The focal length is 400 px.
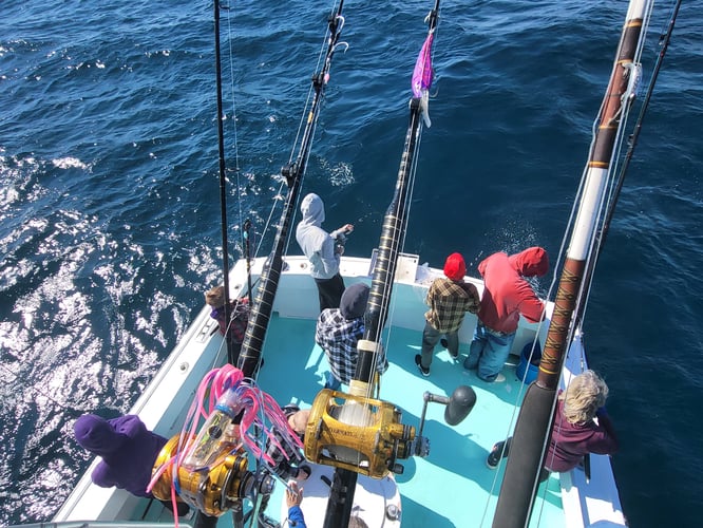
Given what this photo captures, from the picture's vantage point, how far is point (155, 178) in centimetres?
818

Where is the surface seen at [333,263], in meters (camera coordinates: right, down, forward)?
(-0.18, -0.01, 4.00)

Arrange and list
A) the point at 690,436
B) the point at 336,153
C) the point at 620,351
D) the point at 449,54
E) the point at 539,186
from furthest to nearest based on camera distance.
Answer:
the point at 449,54 > the point at 336,153 > the point at 539,186 > the point at 620,351 > the point at 690,436

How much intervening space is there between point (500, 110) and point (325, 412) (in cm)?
851

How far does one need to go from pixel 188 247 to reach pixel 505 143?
6.25m

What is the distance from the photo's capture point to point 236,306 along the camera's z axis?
3754 mm

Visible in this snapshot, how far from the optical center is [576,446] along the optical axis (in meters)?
2.65

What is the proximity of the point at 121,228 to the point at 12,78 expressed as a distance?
30.5ft

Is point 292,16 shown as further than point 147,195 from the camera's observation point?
Yes

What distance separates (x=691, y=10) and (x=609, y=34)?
3179 millimetres

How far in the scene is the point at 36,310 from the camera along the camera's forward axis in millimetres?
6016

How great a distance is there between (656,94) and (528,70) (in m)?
2.64

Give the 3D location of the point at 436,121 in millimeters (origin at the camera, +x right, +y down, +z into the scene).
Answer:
(1834, -3064, 8656)

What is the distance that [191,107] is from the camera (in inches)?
400

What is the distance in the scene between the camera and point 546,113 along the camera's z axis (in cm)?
820

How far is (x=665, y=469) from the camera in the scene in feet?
13.5

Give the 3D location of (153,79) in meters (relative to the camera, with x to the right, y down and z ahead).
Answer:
(-5.62, -5.23, 11.38)

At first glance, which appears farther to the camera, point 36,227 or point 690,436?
point 36,227

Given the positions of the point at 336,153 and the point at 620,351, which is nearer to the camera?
the point at 620,351

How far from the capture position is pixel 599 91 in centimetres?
847

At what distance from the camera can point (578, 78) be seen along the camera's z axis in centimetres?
892

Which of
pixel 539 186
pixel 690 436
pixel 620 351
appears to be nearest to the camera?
pixel 690 436

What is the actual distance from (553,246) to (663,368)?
209cm
